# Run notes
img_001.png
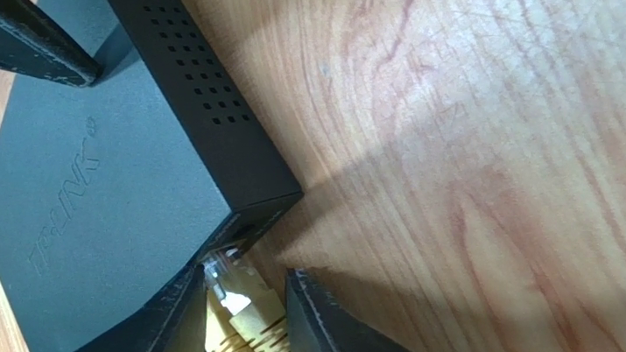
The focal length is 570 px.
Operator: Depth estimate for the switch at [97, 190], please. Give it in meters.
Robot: It's roughly 0.171 m from the lens.
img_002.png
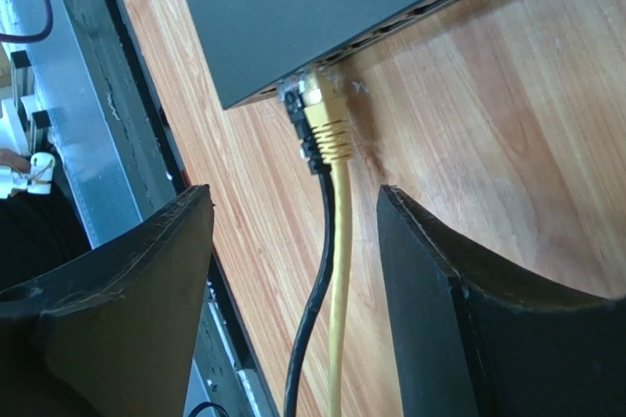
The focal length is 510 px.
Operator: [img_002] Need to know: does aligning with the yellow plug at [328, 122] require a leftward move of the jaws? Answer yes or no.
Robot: No.
